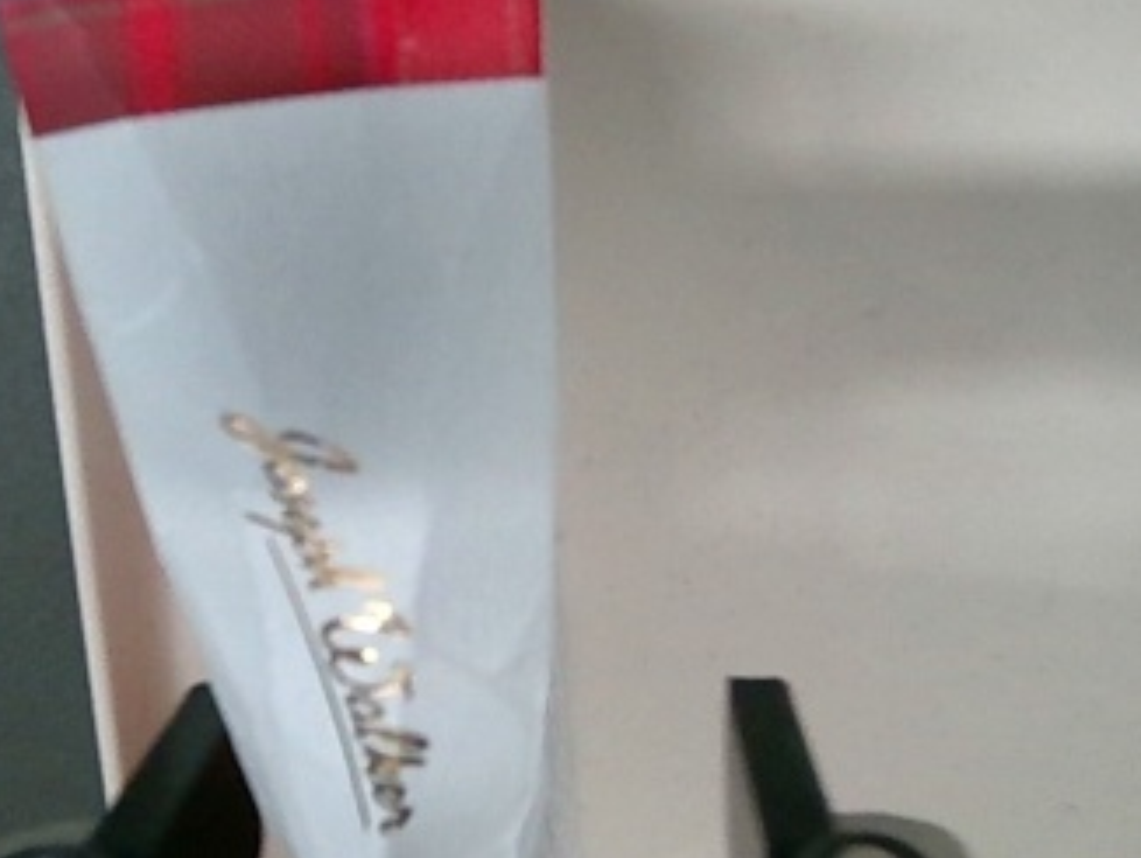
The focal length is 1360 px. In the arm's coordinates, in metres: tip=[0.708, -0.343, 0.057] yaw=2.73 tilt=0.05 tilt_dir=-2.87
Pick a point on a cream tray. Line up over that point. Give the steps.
Cream tray: at (1125, 316)
Spot straight below the gripper: (476, 729)
Error right in the picture ≈ 0.096 m
Error up in the picture ≈ 0.043 m
Picture right, in the arm's axes = (cos(yaw), sin(yaw)) = (cos(2.73), sin(2.73)) = (-0.916, 0.400)
Picture up, in the arm's axes = (-sin(yaw), cos(yaw)) = (-0.400, -0.916)
Move = error right * picture right + error up * picture up = 0.096 * (-0.916, 0.400) + 0.043 * (-0.400, -0.916) = (-0.105, -0.001) m
Goal = tip + move = (0.708, -0.343) + (-0.105, -0.001) = (0.603, -0.344) m
Distance to move = sqrt((-0.105)^2 + (-0.001)^2) = 0.105 m
Lined up before moving (within 0.02 m)? 0.105 >= 0.02, so no
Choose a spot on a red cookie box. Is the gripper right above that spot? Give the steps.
Red cookie box: at (323, 414)
Spot straight below the gripper: (476, 729)
Error right in the picture ≈ -0.007 m
Error up in the picture ≈ 0.054 m
Picture right, in the arm's axes = (cos(yaw), sin(yaw)) = (cos(2.73), sin(2.73)) = (-0.916, 0.400)
Picture up, in the arm's axes = (-sin(yaw), cos(yaw)) = (-0.400, -0.916)
Move = error right * picture right + error up * picture up = -0.007 * (-0.916, 0.400) + 0.054 * (-0.400, -0.916) = (-0.015, -0.052) m
Goal = tip + move = (0.708, -0.343) + (-0.015, -0.052) = (0.693, -0.395) m
Distance to move = sqrt((-0.015)^2 + (-0.052)^2) = 0.054 m
Lined up (within 0.02 m)? 0.054 >= 0.02, so no
